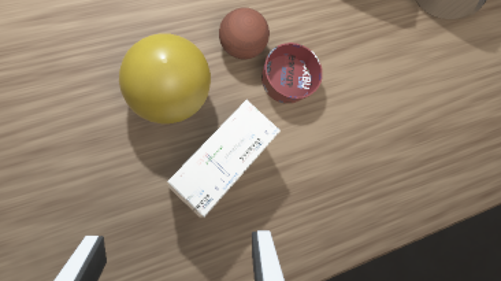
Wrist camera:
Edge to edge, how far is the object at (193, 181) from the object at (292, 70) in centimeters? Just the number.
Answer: 3.2
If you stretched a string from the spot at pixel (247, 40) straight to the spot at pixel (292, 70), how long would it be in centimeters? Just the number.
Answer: 5.8
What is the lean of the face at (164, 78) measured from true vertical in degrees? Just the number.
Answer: 69
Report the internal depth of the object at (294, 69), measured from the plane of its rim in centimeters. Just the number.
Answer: 1.9
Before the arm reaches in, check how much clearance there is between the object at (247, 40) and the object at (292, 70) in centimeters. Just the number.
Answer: 0.6
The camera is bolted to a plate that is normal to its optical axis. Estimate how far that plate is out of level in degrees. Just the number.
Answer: 16
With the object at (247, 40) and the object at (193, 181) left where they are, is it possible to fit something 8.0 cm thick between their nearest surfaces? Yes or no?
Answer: no
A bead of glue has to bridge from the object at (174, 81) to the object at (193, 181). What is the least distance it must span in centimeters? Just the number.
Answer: 2.2
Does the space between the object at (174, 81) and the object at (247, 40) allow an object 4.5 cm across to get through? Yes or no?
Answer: no
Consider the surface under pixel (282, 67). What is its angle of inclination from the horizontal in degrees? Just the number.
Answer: 0
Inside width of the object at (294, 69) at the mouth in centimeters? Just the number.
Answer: 4.7
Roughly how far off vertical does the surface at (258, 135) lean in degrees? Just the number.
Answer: 90
